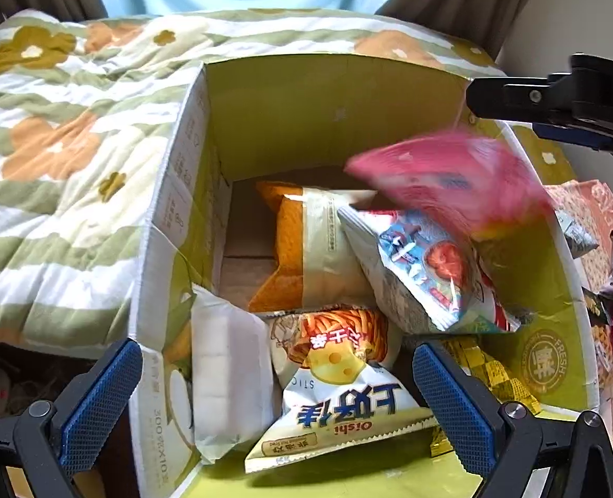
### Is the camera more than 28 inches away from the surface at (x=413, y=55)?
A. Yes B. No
A.

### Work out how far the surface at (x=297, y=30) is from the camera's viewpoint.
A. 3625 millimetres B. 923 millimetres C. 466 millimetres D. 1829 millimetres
B.

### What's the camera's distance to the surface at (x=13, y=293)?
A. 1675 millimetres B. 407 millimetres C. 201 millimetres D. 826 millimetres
B.

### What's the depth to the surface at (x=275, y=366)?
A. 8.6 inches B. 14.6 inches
A.

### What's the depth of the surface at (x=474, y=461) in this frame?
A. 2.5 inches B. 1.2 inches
A.

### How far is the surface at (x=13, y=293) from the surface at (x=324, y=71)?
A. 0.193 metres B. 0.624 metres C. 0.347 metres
B.

